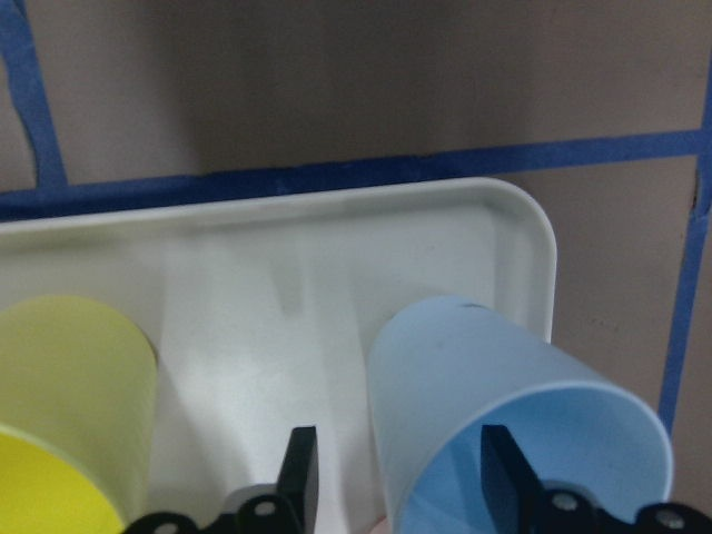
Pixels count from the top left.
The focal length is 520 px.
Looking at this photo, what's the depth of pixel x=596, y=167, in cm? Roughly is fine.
~20 cm.
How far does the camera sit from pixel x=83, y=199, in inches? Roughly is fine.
~7 in.
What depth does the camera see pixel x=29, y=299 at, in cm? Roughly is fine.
~17 cm.
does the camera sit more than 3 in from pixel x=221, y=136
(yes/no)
Yes.
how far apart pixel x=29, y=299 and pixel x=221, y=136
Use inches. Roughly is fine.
~3 in.
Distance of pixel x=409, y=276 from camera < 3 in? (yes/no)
No.
